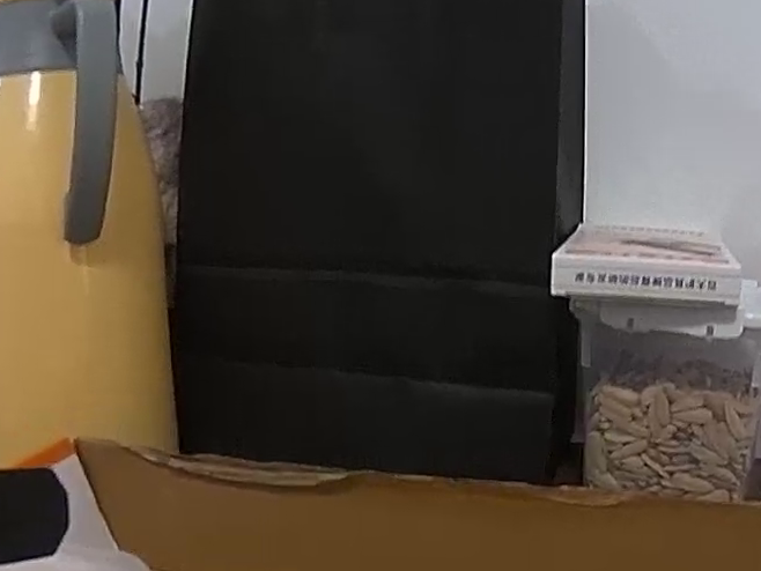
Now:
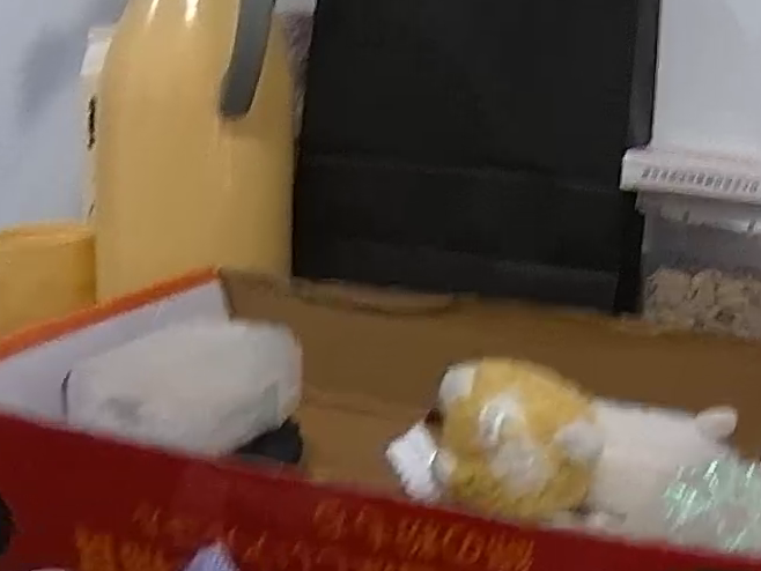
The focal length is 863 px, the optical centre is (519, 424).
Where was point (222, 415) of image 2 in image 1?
out of view
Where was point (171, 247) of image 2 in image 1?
[29, 402]
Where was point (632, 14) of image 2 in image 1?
[552, 78]
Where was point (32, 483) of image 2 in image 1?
out of view
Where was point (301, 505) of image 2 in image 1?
out of view
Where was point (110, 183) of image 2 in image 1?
out of view
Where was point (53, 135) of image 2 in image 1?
out of view
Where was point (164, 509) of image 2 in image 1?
out of view
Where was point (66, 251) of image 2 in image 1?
out of view
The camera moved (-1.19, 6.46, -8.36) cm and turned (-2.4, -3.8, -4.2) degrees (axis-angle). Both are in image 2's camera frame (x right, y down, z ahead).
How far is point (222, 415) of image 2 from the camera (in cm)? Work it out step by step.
In image 1: out of view, so can't triangulate
Estimated depth ≈ 30.4 cm
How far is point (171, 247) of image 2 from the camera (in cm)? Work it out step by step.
In image 1: (29, 402)
Lens distortion: too large to triangulate
Estimated depth ≈ 50.5 cm
